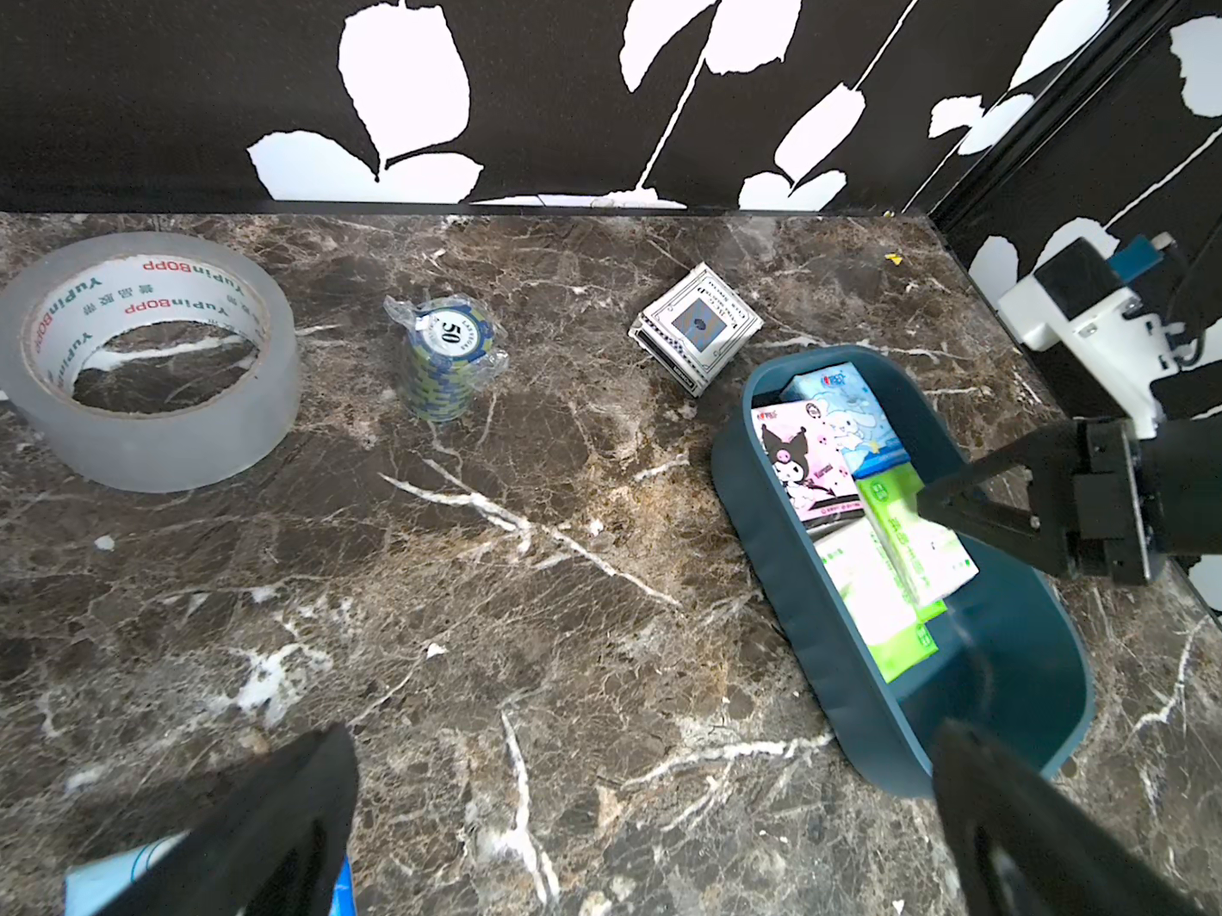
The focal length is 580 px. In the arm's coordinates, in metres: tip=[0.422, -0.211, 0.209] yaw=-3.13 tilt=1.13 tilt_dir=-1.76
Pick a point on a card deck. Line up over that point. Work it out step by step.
Card deck: pixel (699, 324)
Spot straight below the gripper: (472, 824)
Offset right in the image: about 0.103 m
Offset up in the image: about 0.282 m
Image right, in the arm's axes = (cos(yaw), sin(yaw)) = (cos(-3.13), sin(-3.13)) = (-1.000, -0.012)
Image up, in the arm's axes = (-sin(yaw), cos(yaw)) = (0.012, -1.000)
Move = offset right * image right + offset up * image up = 0.103 * (-1.000, -0.012) + 0.282 * (0.012, -1.000) = (-0.100, -0.283) m
Target = tip + move = (0.422, -0.211) + (-0.100, -0.283) = (0.322, -0.494) m
Distance to move = sqrt((-0.100)^2 + (-0.283)^2) = 0.300 m
Lined up to begin with (within 0.02 m)? 0.300 >= 0.02, so no
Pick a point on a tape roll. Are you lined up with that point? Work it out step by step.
Tape roll: pixel (138, 355)
Spot straight below the gripper: (472, 824)
Offset right in the image: about -0.186 m
Offset up in the image: about 0.170 m
Image right, in the arm's axes = (cos(yaw), sin(yaw)) = (cos(-3.13), sin(-3.13)) = (-1.000, -0.012)
Image up, in the arm's axes = (-sin(yaw), cos(yaw)) = (0.012, -1.000)
Move = offset right * image right + offset up * image up = -0.186 * (-1.000, -0.012) + 0.170 * (0.012, -1.000) = (0.188, -0.168) m
Target = tip + move = (0.422, -0.211) + (0.188, -0.168) = (0.610, -0.379) m
Distance to move = sqrt(0.188^2 + (-0.168)^2) = 0.252 m
Lined up (within 0.02 m)? 0.252 >= 0.02, so no
